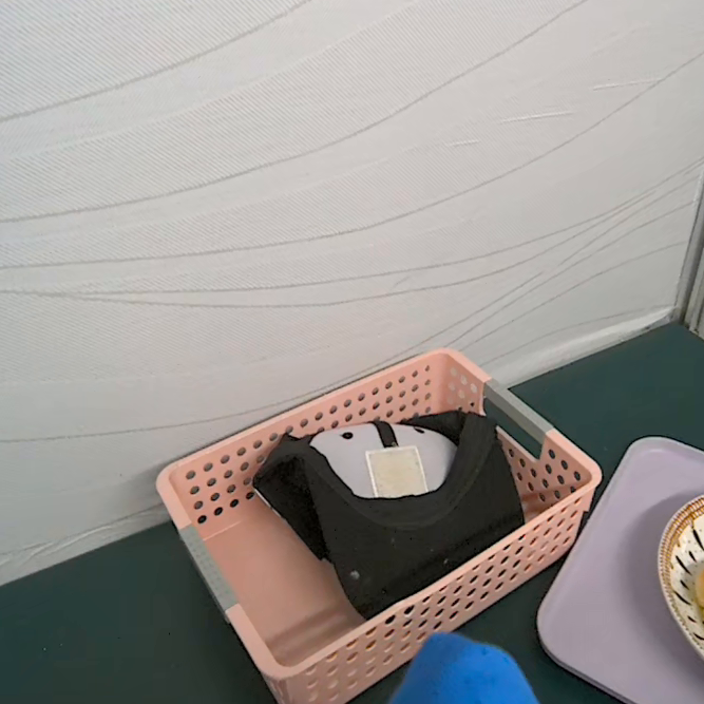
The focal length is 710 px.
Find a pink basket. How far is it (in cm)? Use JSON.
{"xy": [322, 669], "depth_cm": 44.6}
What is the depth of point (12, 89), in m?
0.412
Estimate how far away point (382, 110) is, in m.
0.556
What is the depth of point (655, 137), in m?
0.731
